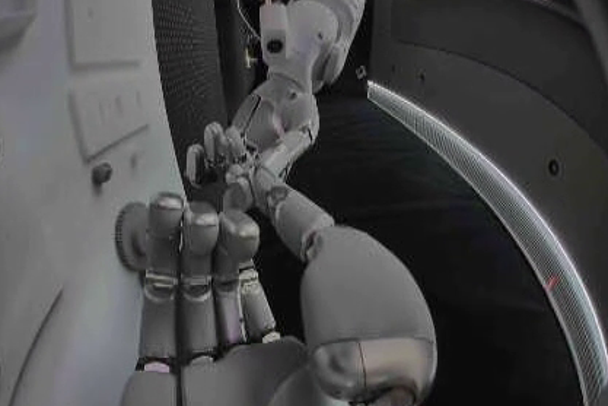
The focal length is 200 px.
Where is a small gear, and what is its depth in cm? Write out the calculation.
Pixel: (131, 222)
Opposite edges: (130, 269), (132, 203)
Size in the image = √((132 - 130)² + (269 - 203)²) = 66 px
True size ≈ 5.4 cm
Distance = focal length · true size / size in the image = 200 · 5.4 / 66 = 16.4 cm
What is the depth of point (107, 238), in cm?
14.1
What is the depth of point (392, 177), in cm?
142.4
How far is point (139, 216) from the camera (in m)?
0.175
